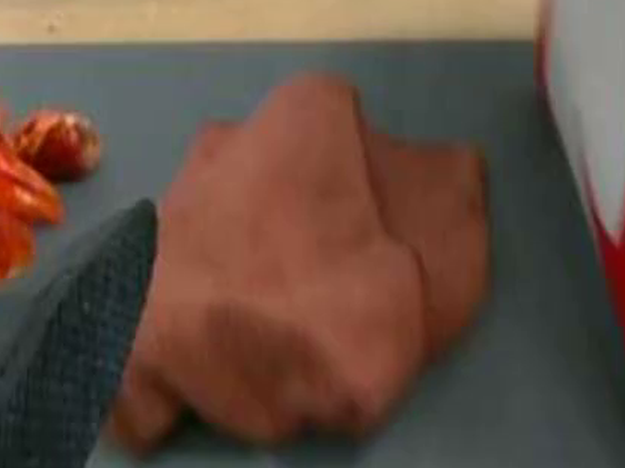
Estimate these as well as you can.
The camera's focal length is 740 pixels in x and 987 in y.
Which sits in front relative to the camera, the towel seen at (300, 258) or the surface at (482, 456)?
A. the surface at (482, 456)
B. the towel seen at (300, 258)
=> A. the surface at (482, 456)
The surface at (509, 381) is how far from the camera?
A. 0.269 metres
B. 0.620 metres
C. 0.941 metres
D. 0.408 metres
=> A. 0.269 metres
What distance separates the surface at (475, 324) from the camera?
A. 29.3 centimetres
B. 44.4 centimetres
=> A. 29.3 centimetres
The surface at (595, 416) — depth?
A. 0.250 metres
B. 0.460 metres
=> A. 0.250 metres
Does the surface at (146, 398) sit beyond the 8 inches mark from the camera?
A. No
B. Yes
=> B. Yes
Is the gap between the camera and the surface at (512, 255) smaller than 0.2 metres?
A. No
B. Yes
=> A. No
